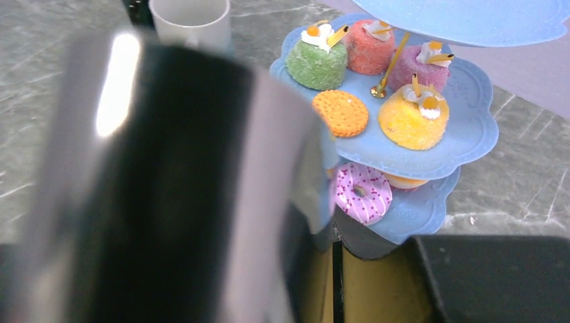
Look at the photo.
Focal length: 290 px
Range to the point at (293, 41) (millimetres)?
The point at (293, 41) sits about 284 millimetres away.
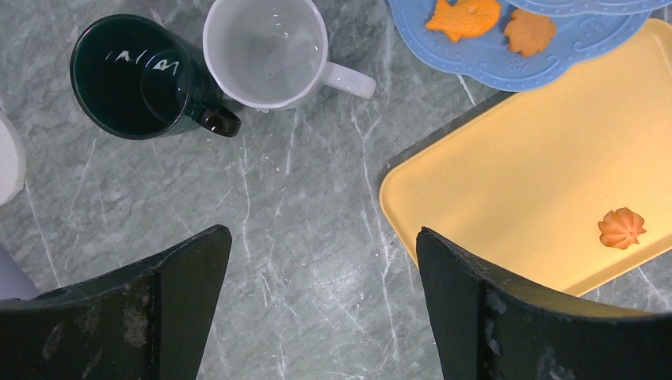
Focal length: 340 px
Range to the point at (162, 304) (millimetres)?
The point at (162, 304) sits about 93 millimetres away.
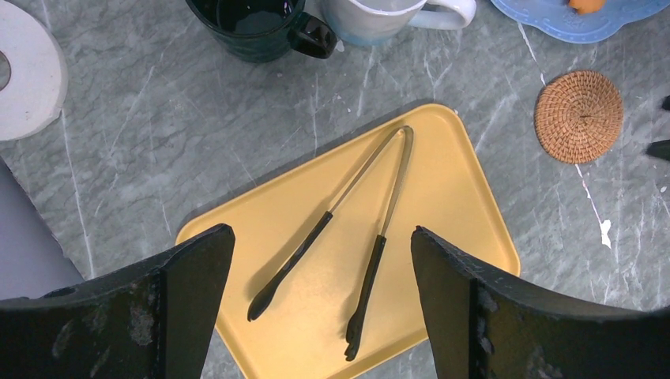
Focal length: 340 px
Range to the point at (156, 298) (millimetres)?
The point at (156, 298) sits about 86 millimetres away.
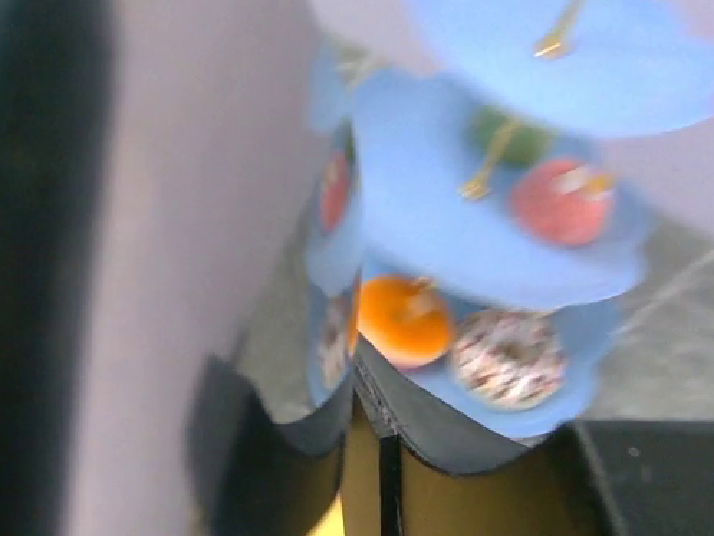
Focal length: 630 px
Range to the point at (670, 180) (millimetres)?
The point at (670, 180) sits about 571 millimetres away.
